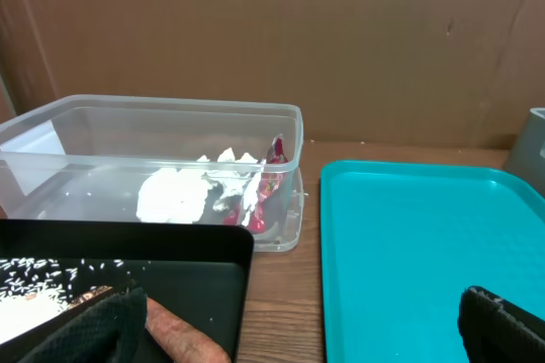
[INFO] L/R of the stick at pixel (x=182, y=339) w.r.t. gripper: left
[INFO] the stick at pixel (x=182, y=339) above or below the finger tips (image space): below
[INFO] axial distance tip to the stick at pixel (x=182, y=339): 3.3 inches
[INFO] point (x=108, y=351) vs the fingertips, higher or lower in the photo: lower
